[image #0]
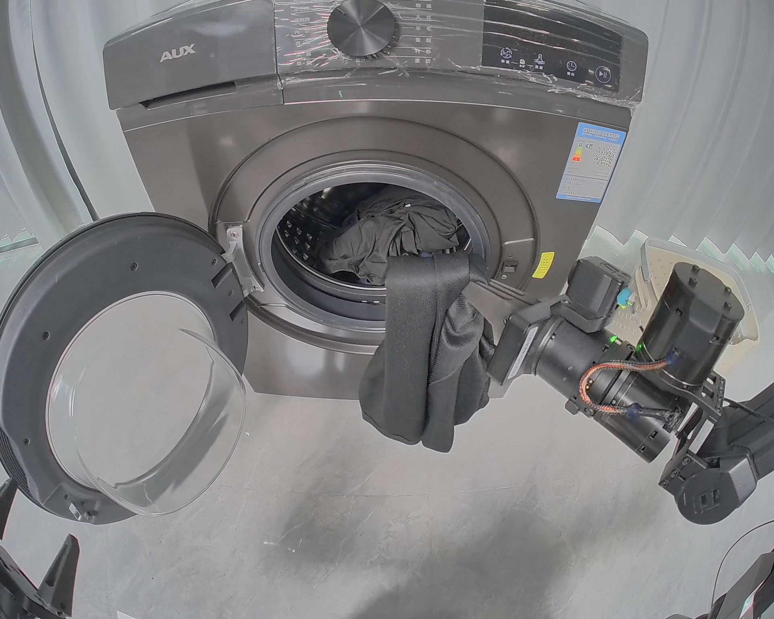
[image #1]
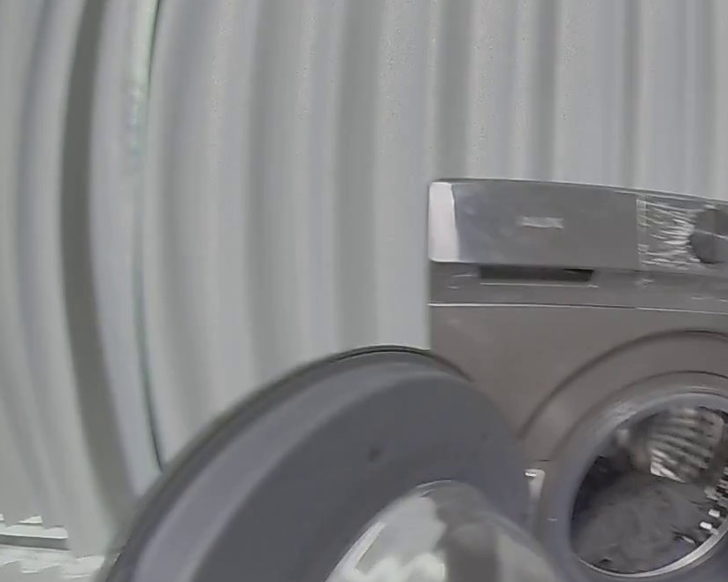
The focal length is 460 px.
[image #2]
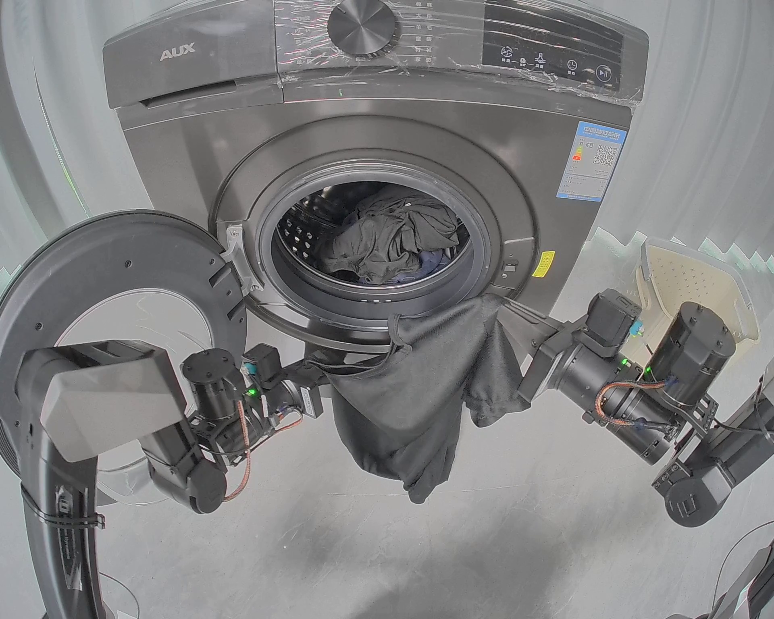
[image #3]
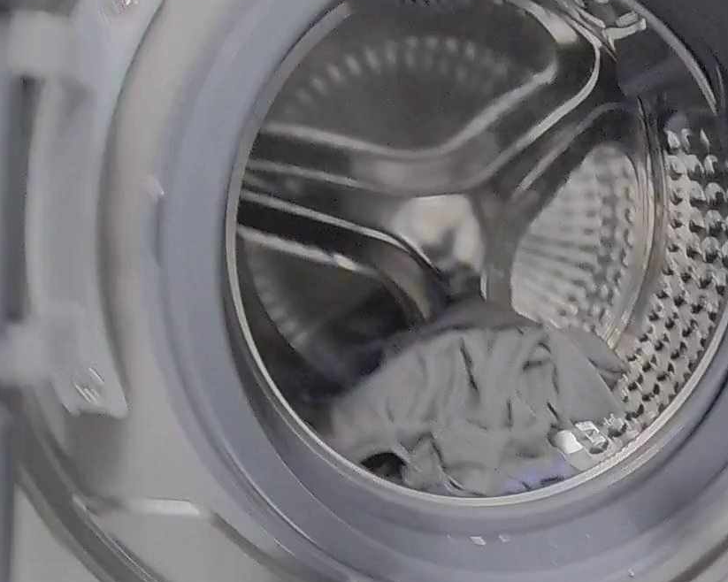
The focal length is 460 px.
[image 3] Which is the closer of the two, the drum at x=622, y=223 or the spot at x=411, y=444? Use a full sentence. Checking the drum at x=622, y=223 against the spot at x=411, y=444, the one with less depth is the spot at x=411, y=444.
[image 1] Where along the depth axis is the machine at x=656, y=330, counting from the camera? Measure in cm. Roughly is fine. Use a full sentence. The distance between the lens and the machine at x=656, y=330 is 41 cm.
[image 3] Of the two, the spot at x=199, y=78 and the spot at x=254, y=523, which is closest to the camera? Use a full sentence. Comparing the spot at x=199, y=78 with the spot at x=254, y=523, the nearer to the camera is the spot at x=199, y=78.
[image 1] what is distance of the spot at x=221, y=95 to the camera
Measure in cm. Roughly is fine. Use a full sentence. The scene depth at the spot at x=221, y=95 is 111 cm.
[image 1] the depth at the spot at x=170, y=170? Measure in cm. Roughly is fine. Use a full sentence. The estimated depth of the spot at x=170, y=170 from the camera is 114 cm.
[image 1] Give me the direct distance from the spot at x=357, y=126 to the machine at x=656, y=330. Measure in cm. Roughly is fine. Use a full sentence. The direct distance between the spot at x=357, y=126 and the machine at x=656, y=330 works out to 82 cm.
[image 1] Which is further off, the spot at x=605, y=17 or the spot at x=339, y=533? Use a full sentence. As for the spot at x=605, y=17 and the spot at x=339, y=533, the farther away is the spot at x=605, y=17.
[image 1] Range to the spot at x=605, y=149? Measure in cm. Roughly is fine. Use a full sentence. Looking through the camera, the spot at x=605, y=149 is about 95 cm away.
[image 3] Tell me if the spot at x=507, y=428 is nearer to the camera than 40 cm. Yes
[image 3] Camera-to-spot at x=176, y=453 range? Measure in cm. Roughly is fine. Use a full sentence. The picture puts the spot at x=176, y=453 at a depth of 16 cm.
